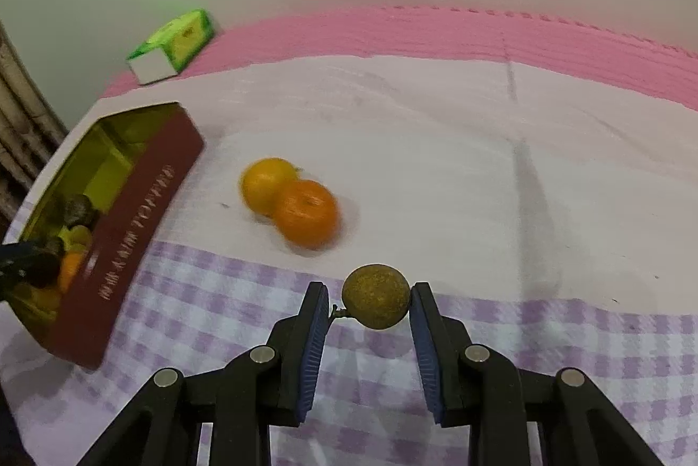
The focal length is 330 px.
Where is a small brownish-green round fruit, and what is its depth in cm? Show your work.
Position in the image: (376, 292)
Edge pixels: (367, 327), (383, 264)
Size in the image = √((383 - 367)² + (327 - 264)²) = 65 px
True size ≈ 2.3 cm
Distance = focal length · true size / size in the image = 330 · 2.3 / 65 = 11.7 cm
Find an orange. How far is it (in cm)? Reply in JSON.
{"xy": [306, 215], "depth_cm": 17.2}
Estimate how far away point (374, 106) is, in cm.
26.3
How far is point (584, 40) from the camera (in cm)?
29.8
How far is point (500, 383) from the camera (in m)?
0.064
